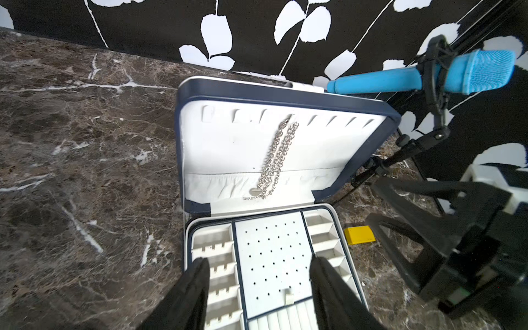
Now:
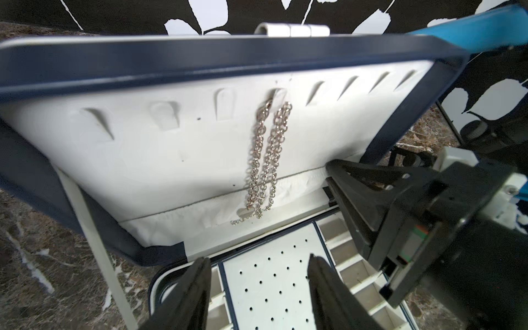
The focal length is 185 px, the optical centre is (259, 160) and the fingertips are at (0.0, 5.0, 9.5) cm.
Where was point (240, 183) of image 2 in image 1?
[258, 168]
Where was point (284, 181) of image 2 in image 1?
[285, 173]
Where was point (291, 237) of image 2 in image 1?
[283, 217]
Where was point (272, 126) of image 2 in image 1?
[285, 134]
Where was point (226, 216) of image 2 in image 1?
[242, 191]
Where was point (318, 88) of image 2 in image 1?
[314, 117]
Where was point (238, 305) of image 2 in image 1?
[242, 251]
